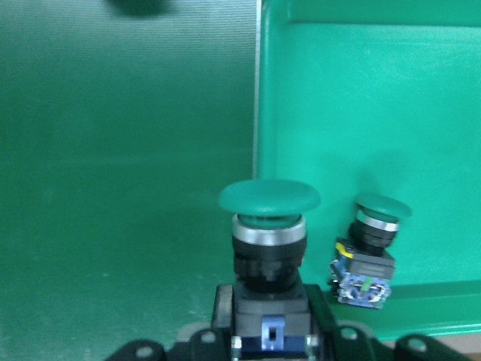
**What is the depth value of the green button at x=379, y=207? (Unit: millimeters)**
243 mm.

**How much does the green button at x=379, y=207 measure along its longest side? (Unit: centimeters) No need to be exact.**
About 4 cm, I think.

